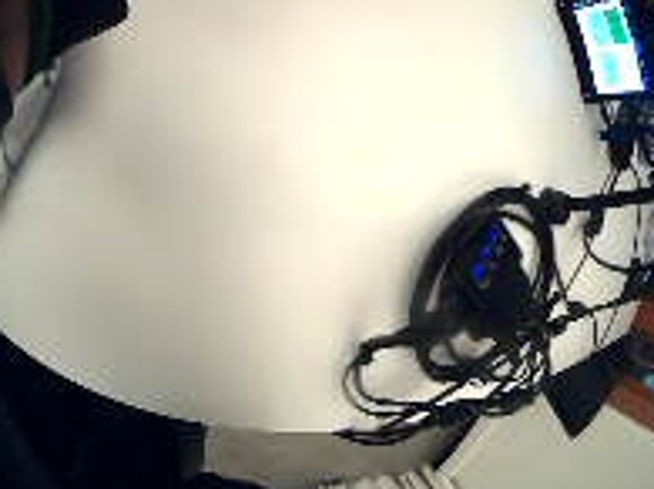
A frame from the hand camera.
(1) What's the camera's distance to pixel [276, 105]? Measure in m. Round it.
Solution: about 0.12 meters
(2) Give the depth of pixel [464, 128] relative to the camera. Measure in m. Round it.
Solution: about 0.14 meters
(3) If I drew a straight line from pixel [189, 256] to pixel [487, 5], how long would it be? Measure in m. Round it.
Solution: about 0.28 meters
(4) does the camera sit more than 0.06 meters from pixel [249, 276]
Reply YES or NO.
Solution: YES
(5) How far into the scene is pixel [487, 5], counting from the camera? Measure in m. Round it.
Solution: about 0.12 meters
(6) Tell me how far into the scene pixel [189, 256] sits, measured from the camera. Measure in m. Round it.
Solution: about 0.12 meters
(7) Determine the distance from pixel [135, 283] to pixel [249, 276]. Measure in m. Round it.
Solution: about 0.06 meters
